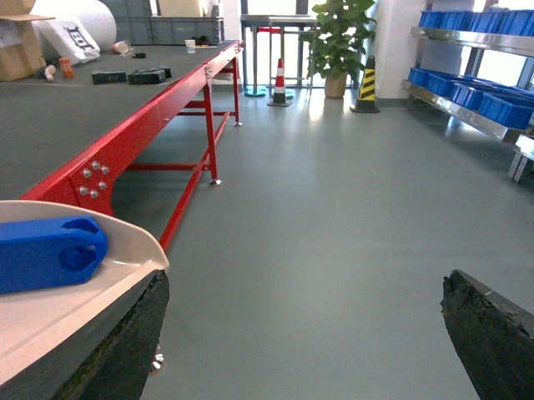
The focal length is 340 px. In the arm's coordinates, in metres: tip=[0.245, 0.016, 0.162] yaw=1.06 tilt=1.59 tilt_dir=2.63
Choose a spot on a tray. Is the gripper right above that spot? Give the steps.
Tray: at (58, 312)
Going straight down, the gripper lands: below the image
Error right in the image ≈ -0.166 m
Error up in the image ≈ 0.094 m
Image right, in the arm's axes = (cos(yaw), sin(yaw)) = (cos(1.06), sin(1.06)) = (0.489, 0.872)
Image up, in the arm's axes = (-sin(yaw), cos(yaw)) = (-0.872, 0.489)
Move = error right × image right + error up × image up = -0.166 × (0.489, 0.872) + 0.094 × (-0.872, 0.489) = (-0.163, -0.099) m
Goal = tip + move = (0.245, 0.016) + (-0.163, -0.099) = (0.082, -0.083) m
Distance to move = √((-0.163)² + (-0.099)²) = 0.191 m
Lined up (within 0.02 m)? 0.191 ≥ 0.02, so no
